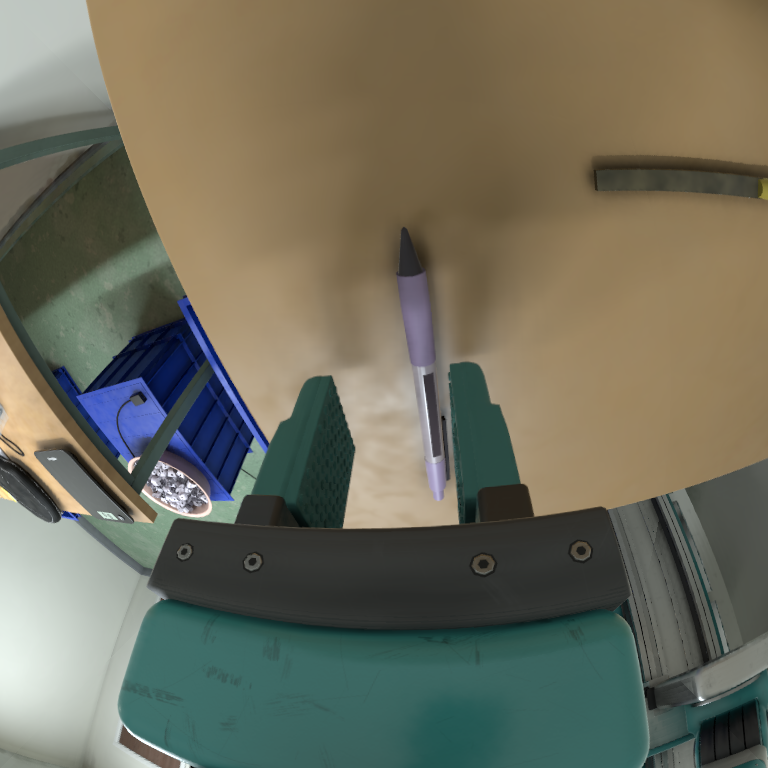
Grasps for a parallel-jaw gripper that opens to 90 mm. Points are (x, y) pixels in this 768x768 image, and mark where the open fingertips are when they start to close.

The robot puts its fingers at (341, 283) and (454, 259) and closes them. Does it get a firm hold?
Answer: No

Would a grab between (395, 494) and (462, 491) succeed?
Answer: No

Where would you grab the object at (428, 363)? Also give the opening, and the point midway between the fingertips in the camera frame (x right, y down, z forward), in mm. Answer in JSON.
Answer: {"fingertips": [[389, 397], [465, 390]], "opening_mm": 33, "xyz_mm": [18, 4, 154]}

